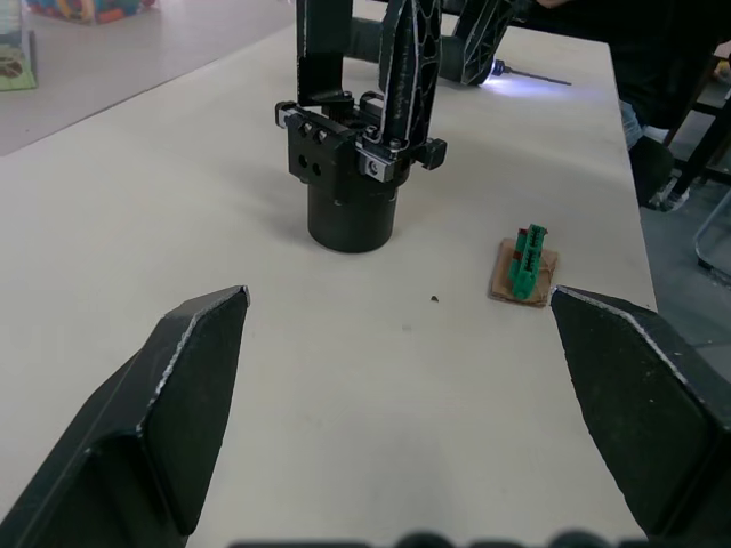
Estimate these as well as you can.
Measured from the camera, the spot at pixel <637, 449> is 71 millimetres away.
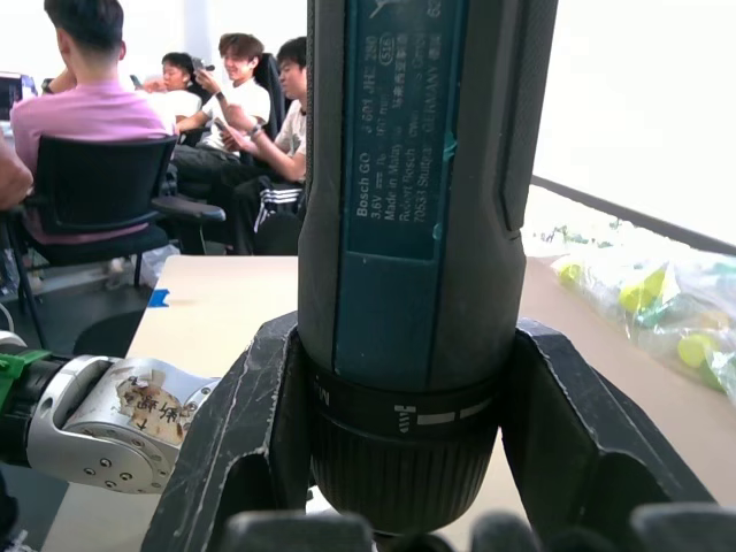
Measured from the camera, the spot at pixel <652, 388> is 402 millimetres away.
